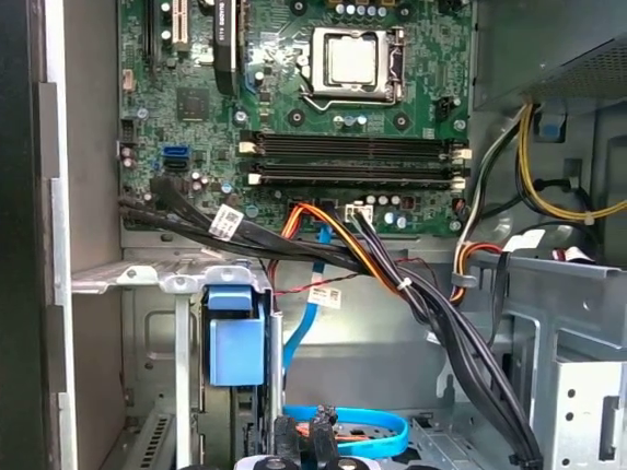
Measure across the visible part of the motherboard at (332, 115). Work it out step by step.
Real size ~ 24.2 cm
Opposite edges: (121, 114), (466, 117)
Size in the image = sqrt((466 - 121)**2 + (117 - 114)**2) = 345 px
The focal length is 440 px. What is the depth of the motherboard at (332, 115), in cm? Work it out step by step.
Depth = focal length * real size / size in the image = 440 * 24.2 / 345 = 30.9 cm
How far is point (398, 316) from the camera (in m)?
0.339
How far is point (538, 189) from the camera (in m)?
0.329
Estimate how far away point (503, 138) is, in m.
0.305
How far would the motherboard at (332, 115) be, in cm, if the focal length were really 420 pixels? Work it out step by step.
Depth = focal length * real size / size in the image = 420 * 24.2 / 345 = 29.5 cm
